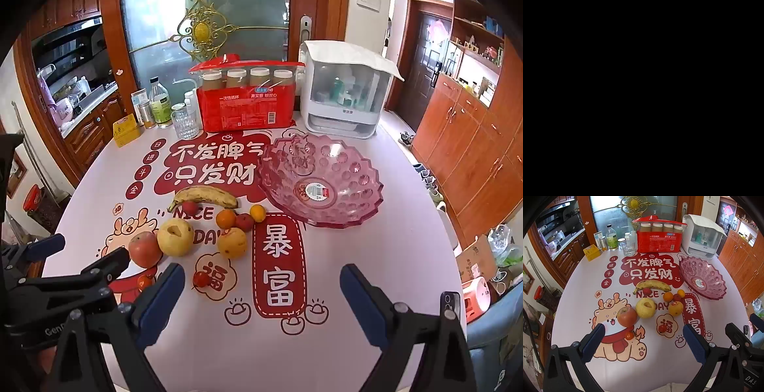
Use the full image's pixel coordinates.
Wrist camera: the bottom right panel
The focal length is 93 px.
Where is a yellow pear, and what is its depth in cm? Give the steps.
Pixel: (645, 307)
Endpoints: (645, 297), (645, 318)
Apparent size = 318 - 297 = 21 px
Actual size ≈ 6.9 cm
Depth = focal length × actual size / apparent size = 93 × 6.9 / 21 = 30.6 cm
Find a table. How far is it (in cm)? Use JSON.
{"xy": [572, 292], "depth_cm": 40.5}
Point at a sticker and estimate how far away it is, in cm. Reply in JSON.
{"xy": [699, 283], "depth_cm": 40.8}
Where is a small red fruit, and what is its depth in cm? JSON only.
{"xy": [646, 290], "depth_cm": 36.1}
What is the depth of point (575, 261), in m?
1.243
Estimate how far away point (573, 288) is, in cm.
41.9
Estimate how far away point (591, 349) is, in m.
0.070
